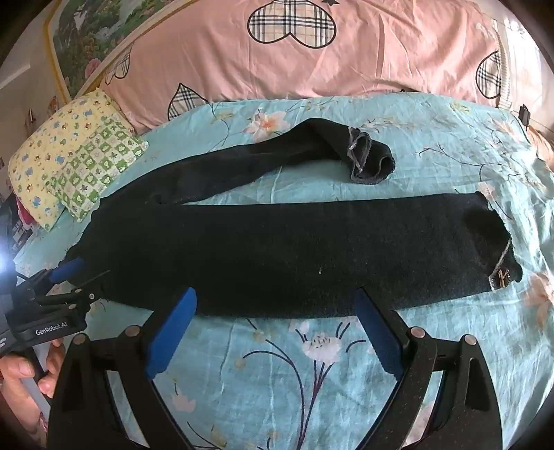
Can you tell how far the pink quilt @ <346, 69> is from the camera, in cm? 37.3
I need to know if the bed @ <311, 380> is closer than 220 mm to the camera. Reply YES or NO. YES
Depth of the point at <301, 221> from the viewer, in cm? 19.6
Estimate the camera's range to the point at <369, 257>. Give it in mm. 150
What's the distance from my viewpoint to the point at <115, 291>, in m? 0.214
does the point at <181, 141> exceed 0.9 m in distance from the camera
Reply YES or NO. NO
